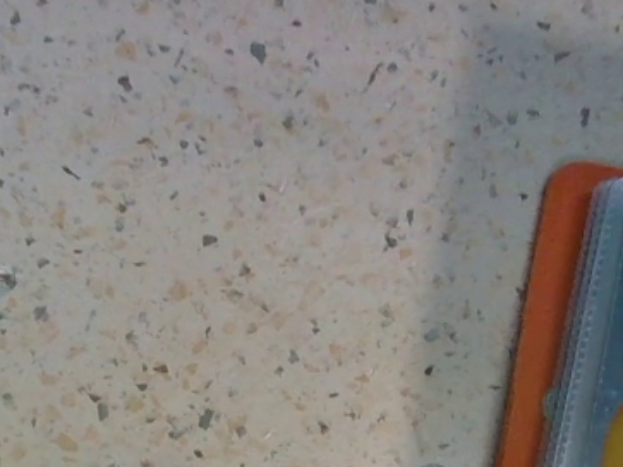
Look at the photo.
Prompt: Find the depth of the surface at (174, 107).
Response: around 13.3cm

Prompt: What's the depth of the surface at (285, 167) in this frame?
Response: around 13.7cm

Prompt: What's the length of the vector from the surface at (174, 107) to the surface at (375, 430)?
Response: around 7.7cm

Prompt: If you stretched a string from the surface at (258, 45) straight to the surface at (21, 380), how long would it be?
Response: around 8.1cm

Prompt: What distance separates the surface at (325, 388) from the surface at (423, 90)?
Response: around 6.5cm

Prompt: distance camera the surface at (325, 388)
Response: around 13.8cm

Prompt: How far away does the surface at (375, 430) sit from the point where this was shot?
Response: around 14.0cm

